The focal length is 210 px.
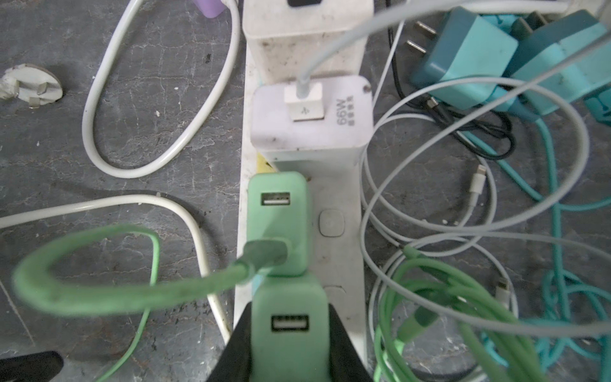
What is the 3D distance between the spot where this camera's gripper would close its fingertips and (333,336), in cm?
2.3

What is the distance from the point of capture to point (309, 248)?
87mm

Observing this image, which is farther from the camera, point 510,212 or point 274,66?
point 510,212

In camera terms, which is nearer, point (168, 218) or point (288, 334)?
point (288, 334)

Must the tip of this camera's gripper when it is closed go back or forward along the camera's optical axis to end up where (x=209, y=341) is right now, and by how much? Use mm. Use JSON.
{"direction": "forward", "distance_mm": 61}

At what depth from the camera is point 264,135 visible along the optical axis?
89mm

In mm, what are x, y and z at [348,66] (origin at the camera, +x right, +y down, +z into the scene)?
(23, -49, 89)

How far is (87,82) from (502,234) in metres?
0.366

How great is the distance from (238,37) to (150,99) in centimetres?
9.4

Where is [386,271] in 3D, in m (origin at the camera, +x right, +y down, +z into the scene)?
(0.067, 0.053, 0.151)

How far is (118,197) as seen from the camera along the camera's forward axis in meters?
0.179

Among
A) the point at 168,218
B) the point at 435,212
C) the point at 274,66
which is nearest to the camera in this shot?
the point at 274,66

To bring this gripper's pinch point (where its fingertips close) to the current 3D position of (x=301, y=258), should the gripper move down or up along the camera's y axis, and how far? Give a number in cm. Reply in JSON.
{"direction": "up", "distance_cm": 2.6}

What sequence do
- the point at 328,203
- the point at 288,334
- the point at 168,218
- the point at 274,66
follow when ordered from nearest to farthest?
the point at 288,334 → the point at 274,66 → the point at 328,203 → the point at 168,218

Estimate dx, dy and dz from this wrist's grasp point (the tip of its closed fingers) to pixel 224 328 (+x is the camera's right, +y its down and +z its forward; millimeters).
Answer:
(-43, 34, 46)

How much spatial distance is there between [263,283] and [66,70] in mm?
284

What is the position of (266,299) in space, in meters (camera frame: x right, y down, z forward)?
(-0.009, 0.033, 0.071)

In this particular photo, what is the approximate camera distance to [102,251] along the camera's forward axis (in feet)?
0.575

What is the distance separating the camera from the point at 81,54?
20.9 cm

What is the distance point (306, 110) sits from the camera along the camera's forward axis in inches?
3.22

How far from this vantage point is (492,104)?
0.454 feet

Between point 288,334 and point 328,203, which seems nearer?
point 288,334

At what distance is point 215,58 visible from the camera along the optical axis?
7.59 inches

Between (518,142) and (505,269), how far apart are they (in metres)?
0.086

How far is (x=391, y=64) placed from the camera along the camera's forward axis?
173 millimetres

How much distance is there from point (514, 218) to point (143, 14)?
0.354m

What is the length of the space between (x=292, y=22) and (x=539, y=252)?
0.665 feet
